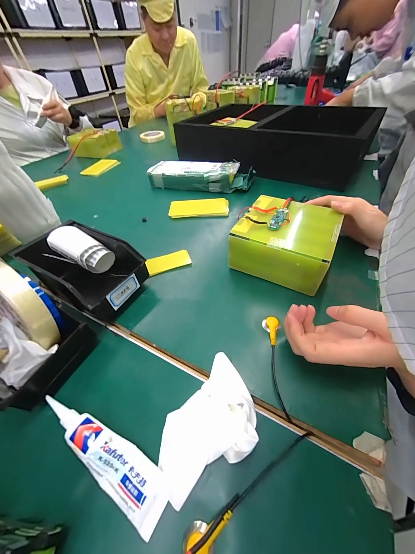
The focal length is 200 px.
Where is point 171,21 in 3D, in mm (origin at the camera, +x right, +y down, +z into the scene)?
(-180, -1272, 1031)

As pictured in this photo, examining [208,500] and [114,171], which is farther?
[114,171]

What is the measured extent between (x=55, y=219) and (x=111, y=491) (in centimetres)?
44.6

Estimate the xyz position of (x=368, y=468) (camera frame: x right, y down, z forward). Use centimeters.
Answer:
(13.9, 16.5, 17.6)

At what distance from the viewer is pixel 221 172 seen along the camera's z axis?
0.537 meters

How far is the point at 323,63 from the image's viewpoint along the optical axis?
37.17 inches

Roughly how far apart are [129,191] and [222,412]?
0.838 meters

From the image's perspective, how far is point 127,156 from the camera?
869 mm

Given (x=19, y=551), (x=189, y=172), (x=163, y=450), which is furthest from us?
(x=189, y=172)

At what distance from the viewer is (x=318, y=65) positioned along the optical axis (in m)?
0.949

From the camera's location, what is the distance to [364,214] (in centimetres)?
31.8

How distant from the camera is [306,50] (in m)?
1.431

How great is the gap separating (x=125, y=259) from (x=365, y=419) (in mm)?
378

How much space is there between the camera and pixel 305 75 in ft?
4.467

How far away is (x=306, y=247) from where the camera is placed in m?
0.278

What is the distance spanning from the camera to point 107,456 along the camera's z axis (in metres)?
0.186

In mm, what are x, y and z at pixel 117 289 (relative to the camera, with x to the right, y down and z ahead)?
(-125, 18, 286)

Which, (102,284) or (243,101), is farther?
(243,101)

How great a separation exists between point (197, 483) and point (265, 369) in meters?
0.124

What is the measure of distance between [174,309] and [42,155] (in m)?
1.117

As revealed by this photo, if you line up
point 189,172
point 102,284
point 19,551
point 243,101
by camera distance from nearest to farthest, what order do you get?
point 19,551 < point 102,284 < point 189,172 < point 243,101

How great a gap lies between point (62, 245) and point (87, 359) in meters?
0.172

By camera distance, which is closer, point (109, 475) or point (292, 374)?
point (109, 475)
